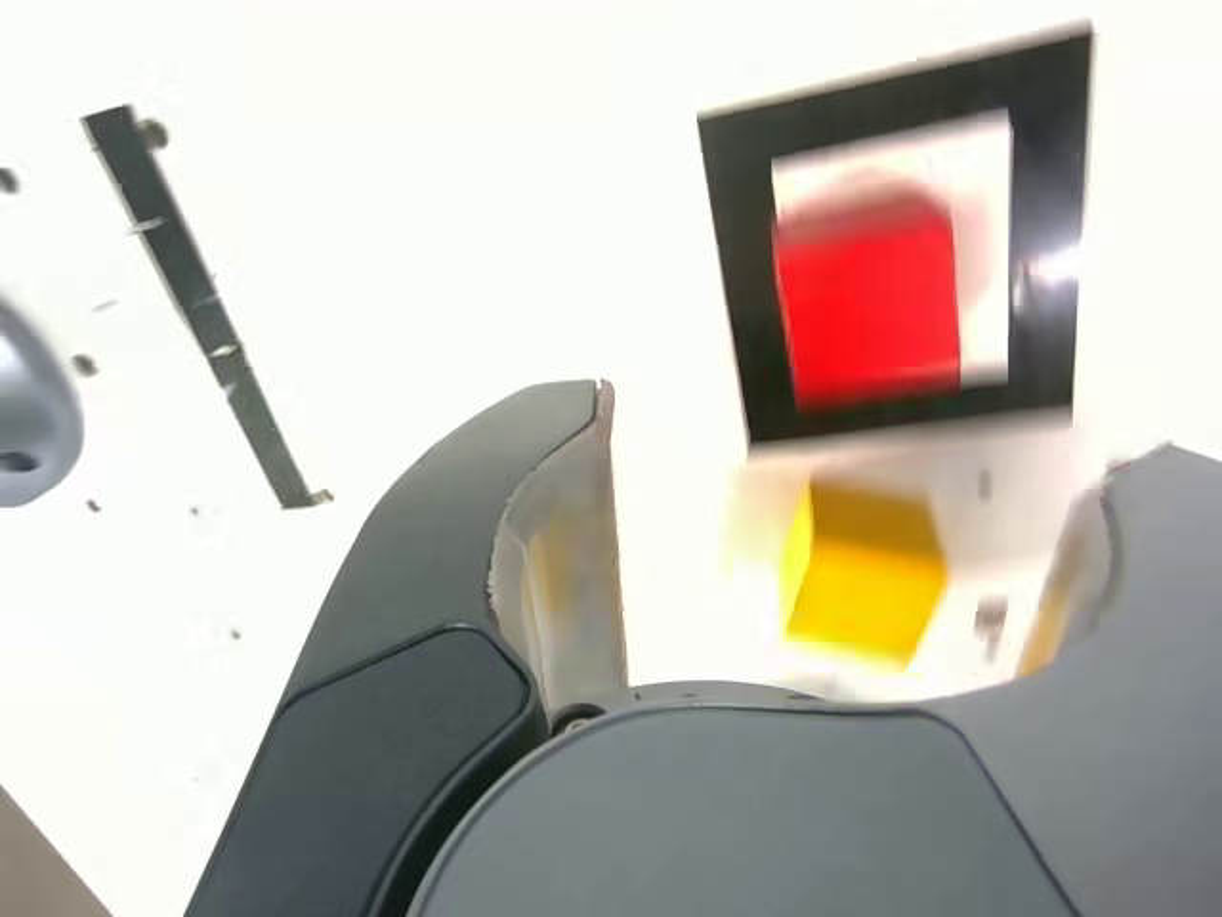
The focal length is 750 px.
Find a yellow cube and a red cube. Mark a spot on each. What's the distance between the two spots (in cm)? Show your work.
Yellow cube: at (863, 575), depth ≈ 22.4 cm
Red cube: at (867, 304), depth ≈ 18.1 cm
Offset across the image ≈ 7.4 cm
Depth offset = 22.4 - 18.1 = 4.3 cm
Distance = √(offset across the image² + depth offset²) = √(7.4² + 4.3²) = 8.6 cm
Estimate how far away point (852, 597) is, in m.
0.228
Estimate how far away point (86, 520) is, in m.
0.326
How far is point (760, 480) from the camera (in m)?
0.256
